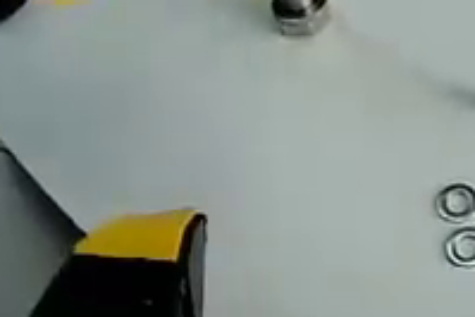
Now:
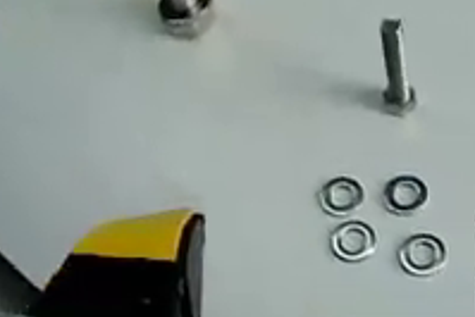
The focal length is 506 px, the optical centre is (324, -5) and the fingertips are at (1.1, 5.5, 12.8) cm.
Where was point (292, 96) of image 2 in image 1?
[407, 101]
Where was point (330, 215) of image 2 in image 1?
[446, 221]
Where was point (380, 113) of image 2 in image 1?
out of view
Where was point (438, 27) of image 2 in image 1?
out of view
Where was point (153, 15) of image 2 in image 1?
[267, 13]
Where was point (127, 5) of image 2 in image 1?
[239, 3]
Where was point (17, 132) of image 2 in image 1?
[120, 126]
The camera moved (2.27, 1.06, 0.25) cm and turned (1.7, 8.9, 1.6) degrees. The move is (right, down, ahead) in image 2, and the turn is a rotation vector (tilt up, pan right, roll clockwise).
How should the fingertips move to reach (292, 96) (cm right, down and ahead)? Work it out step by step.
In image 1: (407, 101)
Lens distortion: too large to triangulate
Estimated depth ≈ 26.5 cm
Right of the camera = (x - centre x) × depth / focal length = (292 - 324) × 26.5 / 506 = -1.7 cm
Down from the camera = (y - centre y) × depth / focal length = (96 - (-5)) × 26.5 / 506 = 5.3 cm
From the fingertips = (right, down, depth) - fingertips = (-1.7, 5.3, 26.5) - (1.1, 5.5, 12.8) = (-2.8, -0.2, 13.7) cm
Between the fingers? no
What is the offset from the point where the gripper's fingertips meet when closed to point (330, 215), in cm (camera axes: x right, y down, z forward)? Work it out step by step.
In image 1: (446, 221)
Lens distortion: too large to triangulate
Estimated depth ≈ 21.4 cm
Right of the camera ≈ 0.3 cm
Down from the camera ≈ 10.0 cm
From the fingertips = (right, down, depth) - fingertips = (0.3, 10.0, 21.4) - (1.1, 5.5, 12.8) = (-0.8, 4.5, 8.6) cm
Between the fingers? no
